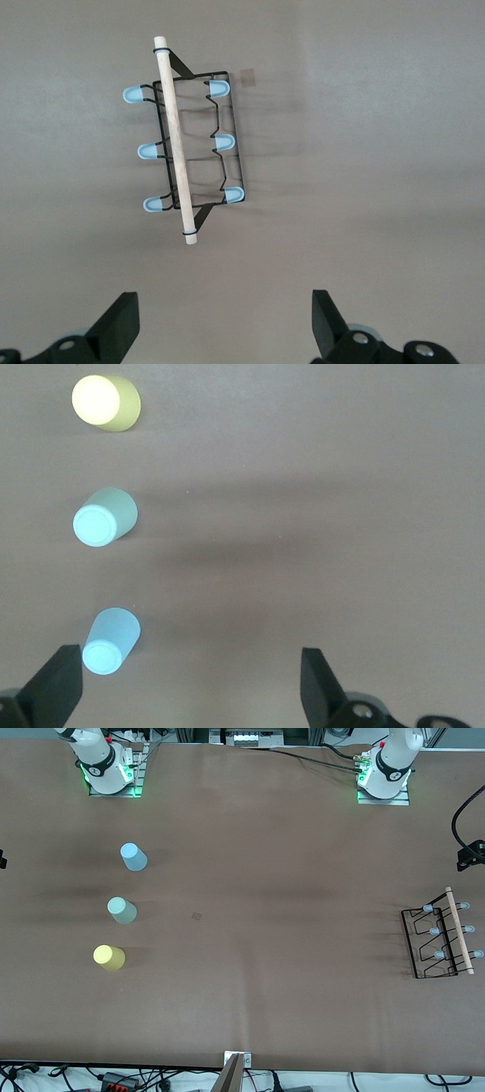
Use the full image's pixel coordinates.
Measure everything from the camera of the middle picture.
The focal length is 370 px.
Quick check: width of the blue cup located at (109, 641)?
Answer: 0.066m
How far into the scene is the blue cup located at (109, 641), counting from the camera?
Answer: 0.517m
